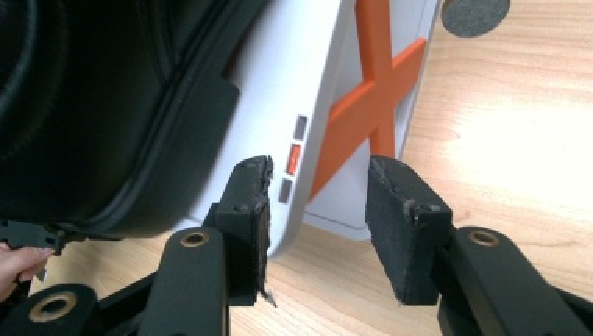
depth of the surface at (106, 205) -> 6 inches
Quick one: depth of the surface at (339, 42)? -> 5 inches
Depth comparison between the surface at (425, 243) and the surface at (356, 313): which is farther? -> the surface at (356, 313)
Compute the norm of the vector from the surface at (106, 205) to the surface at (339, 42). -> 5 inches
